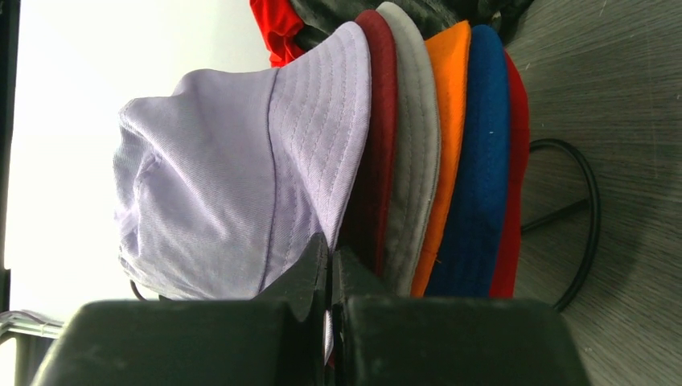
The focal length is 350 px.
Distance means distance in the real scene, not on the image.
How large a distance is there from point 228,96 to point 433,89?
0.111 metres

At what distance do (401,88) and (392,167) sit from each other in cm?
3.7

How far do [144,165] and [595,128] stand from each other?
0.891 ft

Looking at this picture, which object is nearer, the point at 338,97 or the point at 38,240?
the point at 338,97

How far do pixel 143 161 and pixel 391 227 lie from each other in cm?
13.6

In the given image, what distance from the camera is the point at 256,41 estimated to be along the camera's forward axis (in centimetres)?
82.4

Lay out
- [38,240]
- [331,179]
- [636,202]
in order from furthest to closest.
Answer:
[38,240], [636,202], [331,179]

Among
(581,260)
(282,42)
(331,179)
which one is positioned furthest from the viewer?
(282,42)

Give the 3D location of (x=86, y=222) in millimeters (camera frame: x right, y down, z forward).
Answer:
(-656, 66, 902)

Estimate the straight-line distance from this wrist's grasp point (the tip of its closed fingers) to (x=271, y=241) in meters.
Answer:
0.026

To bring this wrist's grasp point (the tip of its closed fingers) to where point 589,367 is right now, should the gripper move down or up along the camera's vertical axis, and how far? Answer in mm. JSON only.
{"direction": "down", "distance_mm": 75}

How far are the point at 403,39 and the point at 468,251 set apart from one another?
98mm

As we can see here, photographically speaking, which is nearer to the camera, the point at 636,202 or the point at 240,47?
the point at 636,202

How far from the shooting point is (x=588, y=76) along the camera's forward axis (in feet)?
0.780

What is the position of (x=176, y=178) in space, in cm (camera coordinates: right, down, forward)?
(-8.1, -1.0, 17.6)

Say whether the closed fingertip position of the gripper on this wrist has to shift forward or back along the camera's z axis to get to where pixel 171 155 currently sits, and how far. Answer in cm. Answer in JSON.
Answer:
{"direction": "forward", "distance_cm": 2.0}

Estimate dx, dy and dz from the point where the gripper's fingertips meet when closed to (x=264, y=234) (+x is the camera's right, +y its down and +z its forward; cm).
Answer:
(-2.9, -0.2, 0.4)

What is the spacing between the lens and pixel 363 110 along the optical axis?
13.9cm

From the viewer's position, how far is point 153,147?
182 millimetres

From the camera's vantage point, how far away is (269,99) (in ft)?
0.600

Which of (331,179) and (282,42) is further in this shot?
(282,42)

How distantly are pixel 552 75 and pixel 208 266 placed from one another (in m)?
0.292

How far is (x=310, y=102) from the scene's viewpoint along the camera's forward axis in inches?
6.45

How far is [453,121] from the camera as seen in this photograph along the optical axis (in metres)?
0.139

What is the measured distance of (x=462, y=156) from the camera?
14.2 cm

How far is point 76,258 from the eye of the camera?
0.923 meters

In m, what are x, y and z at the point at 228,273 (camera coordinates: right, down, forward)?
(-0.050, 0.035, 0.160)
